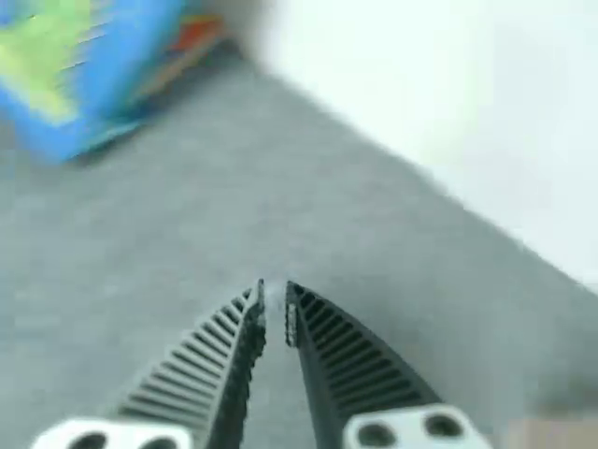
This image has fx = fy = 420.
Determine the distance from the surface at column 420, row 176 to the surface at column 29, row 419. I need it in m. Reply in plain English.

It comes to 0.350 m.

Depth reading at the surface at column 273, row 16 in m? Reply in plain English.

0.378 m or so.

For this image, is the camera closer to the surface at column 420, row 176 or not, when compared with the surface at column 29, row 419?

no

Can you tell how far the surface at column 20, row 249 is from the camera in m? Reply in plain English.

It's roughly 0.290 m from the lens.

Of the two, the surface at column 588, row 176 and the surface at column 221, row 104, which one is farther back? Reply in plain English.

The surface at column 221, row 104 lies farther out.

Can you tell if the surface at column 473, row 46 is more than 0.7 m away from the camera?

no

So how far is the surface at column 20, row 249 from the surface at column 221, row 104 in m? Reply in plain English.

The distance is about 0.193 m.

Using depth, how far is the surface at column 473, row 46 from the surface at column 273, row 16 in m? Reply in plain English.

0.176 m

